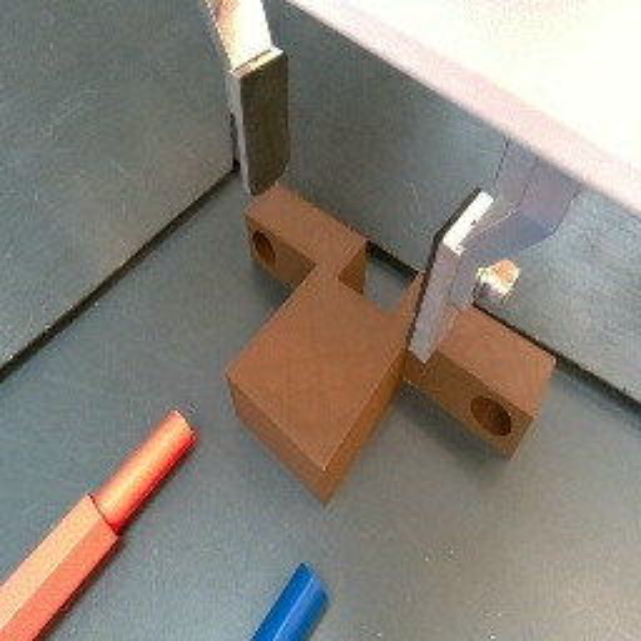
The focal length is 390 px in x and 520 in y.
Prompt: How far into the scene is the spot at pixel <269, 286>, counting from the camera? Answer in cm. Digits only.
Response: 25.5

Prompt: Please determine how far apart the spot at pixel <269, 286> and the spot at pixel <361, 436> are. Answer in cm. Digits only.
Response: 10.3

Prompt: Can you tell me whether the spot at pixel <436, 201> or the spot at pixel <489, 534> is closer to the camera?
Response: spot at pixel <489, 534>

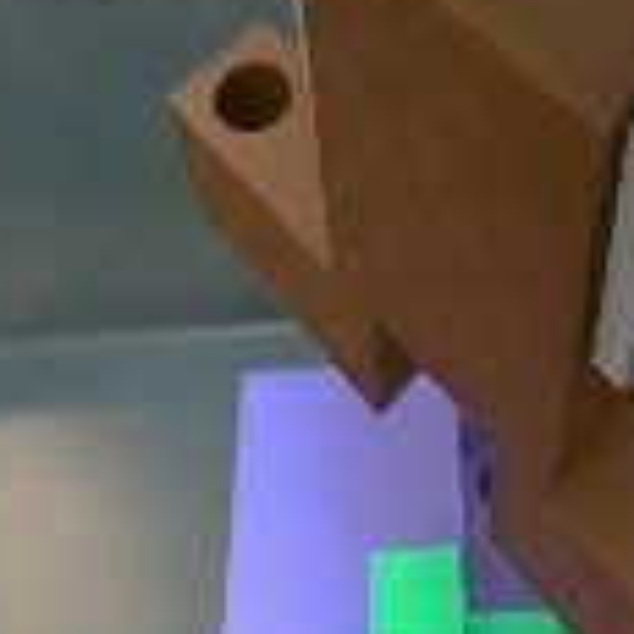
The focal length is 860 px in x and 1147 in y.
Prompt: How far into the scene is the spot at pixel <146, 625>, counting from the camera? Answer in cm. Digits only.
Response: 41.0

Prompt: Please determine how far apart the spot at pixel <333, 603> and the spot at pixel <322, 129> are. Answer in cm. Digits only.
Response: 21.6

Prompt: Can you tell me whether the spot at pixel <333, 603> or the spot at pixel <41, 157> is closer to the camera?
Response: spot at pixel <333, 603>

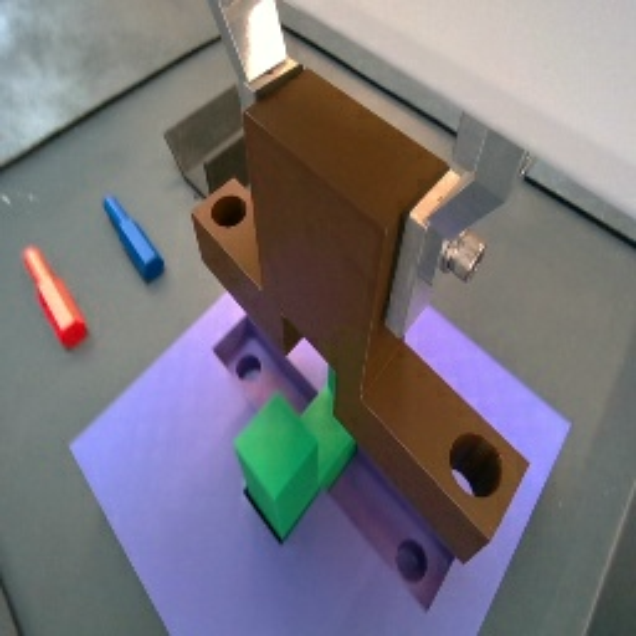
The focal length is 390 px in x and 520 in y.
Prompt: How far into the scene is the spot at pixel <175, 436>, counting from the camera? Answer in cm. Digits only.
Response: 25.0

Prompt: Please determine how far apart the spot at pixel <269, 36> and the spot at pixel <585, 567> are. Answer in cm. Digits only.
Response: 30.9

Prompt: Can you tell me whether the spot at pixel <269, 36> or the spot at pixel <585, 567> is closer to the camera?
Response: spot at pixel <269, 36>

